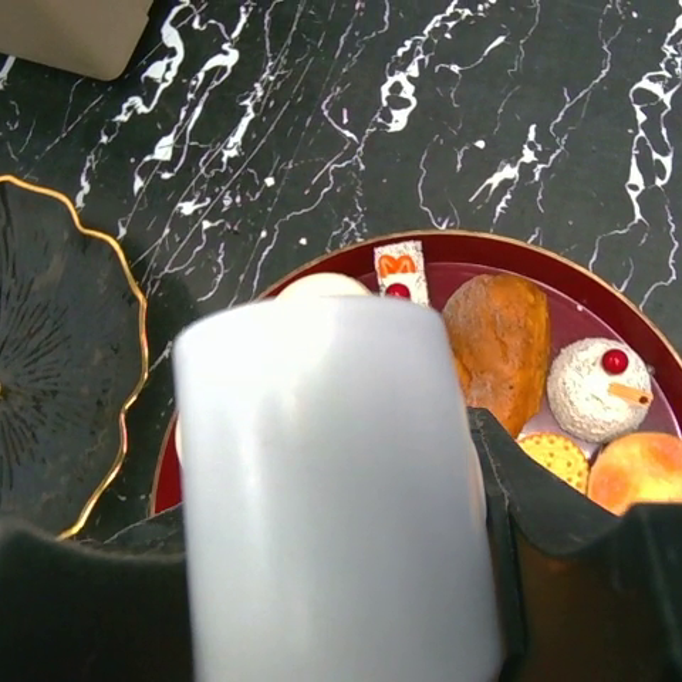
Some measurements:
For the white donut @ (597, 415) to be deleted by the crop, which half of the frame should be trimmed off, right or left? right
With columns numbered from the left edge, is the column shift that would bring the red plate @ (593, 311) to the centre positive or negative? negative
